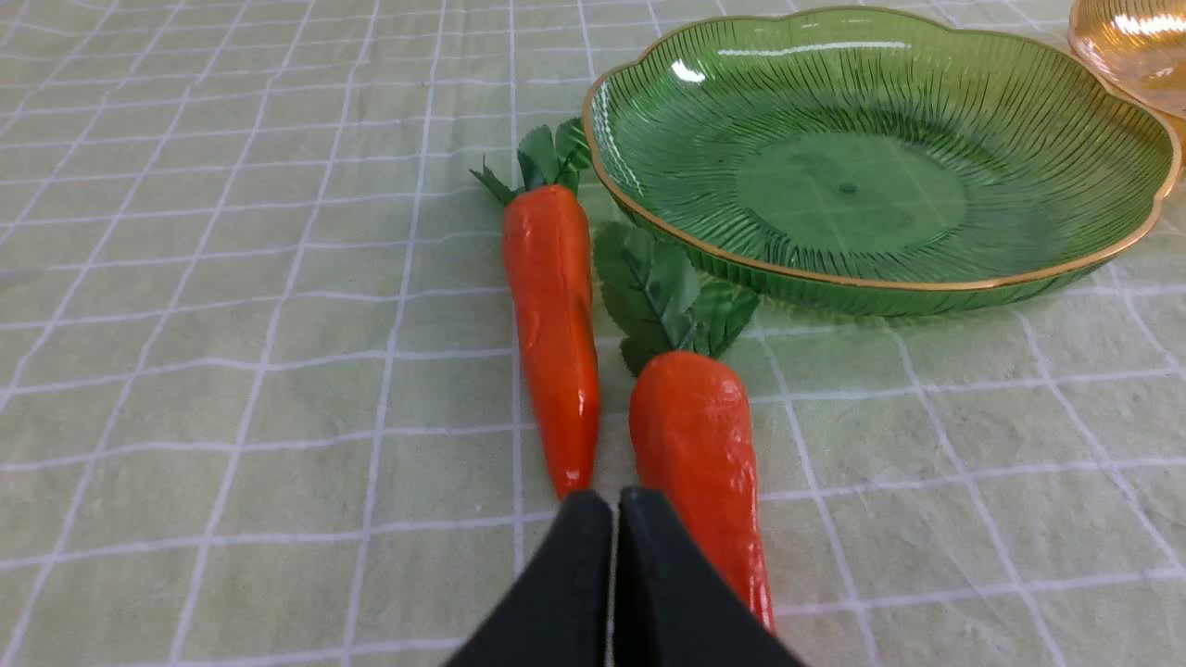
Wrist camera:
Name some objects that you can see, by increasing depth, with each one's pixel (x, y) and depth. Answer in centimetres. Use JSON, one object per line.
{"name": "red carrot", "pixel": [690, 421], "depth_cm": 24.3}
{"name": "red carrot", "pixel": [546, 245], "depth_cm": 29.8}
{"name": "green oval plate", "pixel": [854, 160], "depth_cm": 40.7}

